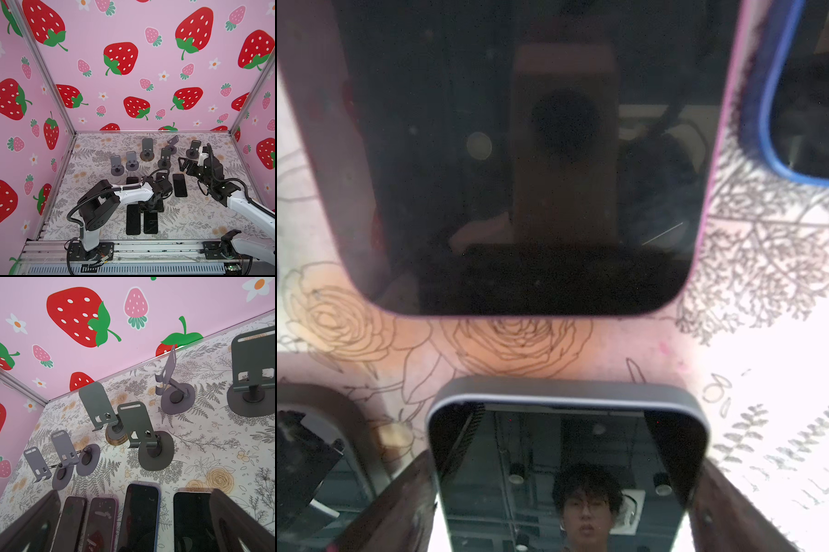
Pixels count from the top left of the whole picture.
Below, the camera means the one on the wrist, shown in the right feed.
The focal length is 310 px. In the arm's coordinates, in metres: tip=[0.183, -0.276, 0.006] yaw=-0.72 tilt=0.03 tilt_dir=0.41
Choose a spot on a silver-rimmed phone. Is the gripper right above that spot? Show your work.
Silver-rimmed phone: at (564, 394)
Going straight down, the gripper lands at: (558, 468)
Gap right in the picture ≈ 0.003 m
Gap up in the picture ≈ 0.030 m
Picture right, in the arm's axes = (cos(yaw), sin(yaw)) = (cos(-0.72), sin(-0.72)) = (0.752, -0.659)
Picture up, in the arm's axes = (-sin(yaw), cos(yaw)) = (0.659, 0.752)
Move = gap right × picture right + gap up × picture up = 0.003 × (0.752, -0.659) + 0.030 × (0.659, 0.752) = (0.022, 0.021) m
Goal = tip + move = (0.183, -0.276) + (0.022, 0.021) = (0.205, -0.255) m
Distance to move = √(0.022² + 0.021²) = 0.030 m
Lined up (within 0.02 m)? 0.030 ≥ 0.02, so no
